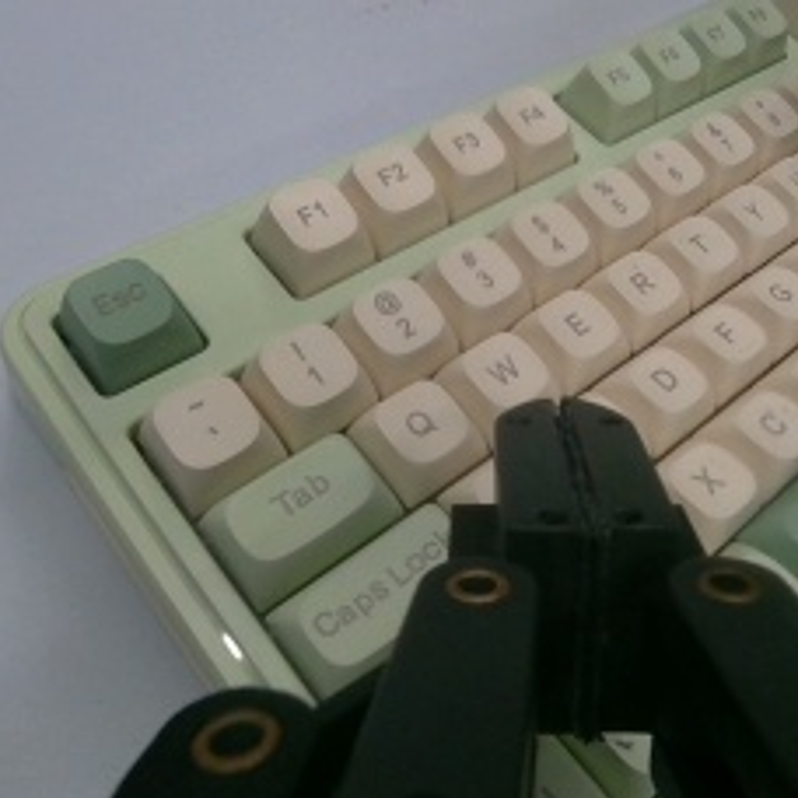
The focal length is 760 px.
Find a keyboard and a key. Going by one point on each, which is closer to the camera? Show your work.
Keyboard: at (631, 243), depth: about 16.1 cm
Key: at (309, 236), depth: about 14.0 cm
Comparison: 14.0 < 16.1
Closer to the camera: key
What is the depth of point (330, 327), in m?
0.144
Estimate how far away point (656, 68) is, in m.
0.185
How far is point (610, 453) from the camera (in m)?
0.086
